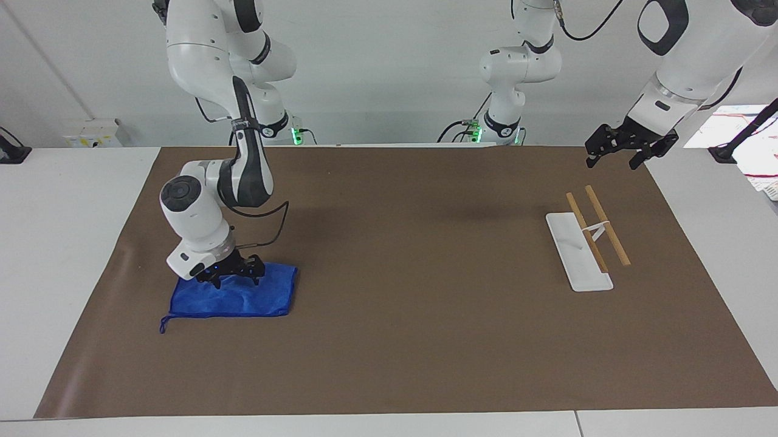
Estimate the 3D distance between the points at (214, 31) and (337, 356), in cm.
71.8
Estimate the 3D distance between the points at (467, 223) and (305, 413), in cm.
63.3
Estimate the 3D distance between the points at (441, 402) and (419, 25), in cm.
140.6
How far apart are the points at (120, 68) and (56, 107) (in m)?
0.442
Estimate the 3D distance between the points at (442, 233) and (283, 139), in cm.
68.2
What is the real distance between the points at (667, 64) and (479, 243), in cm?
58.3
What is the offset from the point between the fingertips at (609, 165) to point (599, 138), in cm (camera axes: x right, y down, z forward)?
-6.5, -3.9, -7.8
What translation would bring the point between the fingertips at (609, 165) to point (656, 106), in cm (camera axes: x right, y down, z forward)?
-4.1, -6.4, -19.2
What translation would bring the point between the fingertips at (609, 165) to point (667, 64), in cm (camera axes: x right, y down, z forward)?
-3.1, -12.5, -20.0
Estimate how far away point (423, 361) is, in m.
0.847
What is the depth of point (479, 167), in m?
1.206
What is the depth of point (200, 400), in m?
0.791
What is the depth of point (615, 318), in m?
0.914
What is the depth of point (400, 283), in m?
0.959
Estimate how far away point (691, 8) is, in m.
0.527
